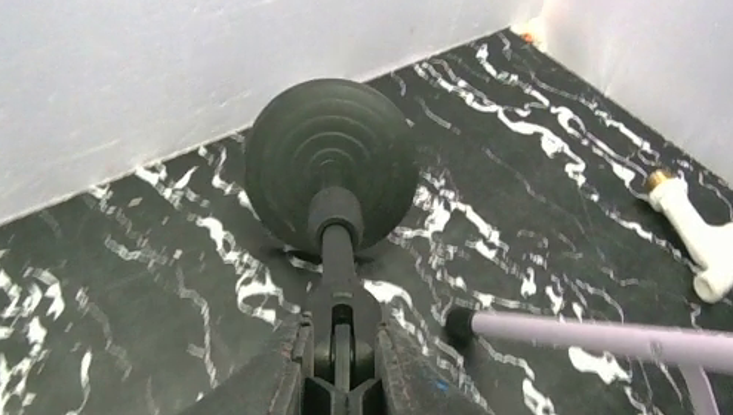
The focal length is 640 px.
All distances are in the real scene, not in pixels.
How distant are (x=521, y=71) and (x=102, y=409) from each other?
0.457 metres

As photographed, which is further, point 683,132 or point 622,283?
point 683,132

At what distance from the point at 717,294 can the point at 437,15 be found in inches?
12.54

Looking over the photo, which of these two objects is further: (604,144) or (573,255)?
(604,144)

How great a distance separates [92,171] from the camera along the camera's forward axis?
0.426 m

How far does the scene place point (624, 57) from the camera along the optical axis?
0.614m

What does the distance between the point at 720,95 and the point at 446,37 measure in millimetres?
239

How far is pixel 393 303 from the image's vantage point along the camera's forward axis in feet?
1.317

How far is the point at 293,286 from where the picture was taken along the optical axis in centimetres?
39.9

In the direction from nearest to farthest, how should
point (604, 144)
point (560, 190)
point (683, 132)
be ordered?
point (560, 190) → point (604, 144) → point (683, 132)

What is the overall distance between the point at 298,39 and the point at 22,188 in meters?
0.216

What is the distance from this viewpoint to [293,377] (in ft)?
0.343

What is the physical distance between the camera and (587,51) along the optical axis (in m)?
0.644

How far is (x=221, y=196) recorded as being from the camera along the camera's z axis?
44.3 cm

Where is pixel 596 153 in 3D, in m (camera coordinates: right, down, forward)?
(0.189, -0.044, 0.536)

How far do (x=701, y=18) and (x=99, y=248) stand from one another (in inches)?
19.82

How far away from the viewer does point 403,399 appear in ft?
0.306

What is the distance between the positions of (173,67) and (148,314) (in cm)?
16.2

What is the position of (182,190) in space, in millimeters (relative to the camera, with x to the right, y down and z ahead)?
(-127, -11, 442)

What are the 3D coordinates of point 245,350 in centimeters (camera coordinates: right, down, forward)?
(-7.0, 8.3, 36.3)

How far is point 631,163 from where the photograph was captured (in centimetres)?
53.2

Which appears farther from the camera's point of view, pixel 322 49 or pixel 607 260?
pixel 322 49

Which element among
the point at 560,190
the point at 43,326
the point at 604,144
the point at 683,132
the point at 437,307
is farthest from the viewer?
the point at 683,132
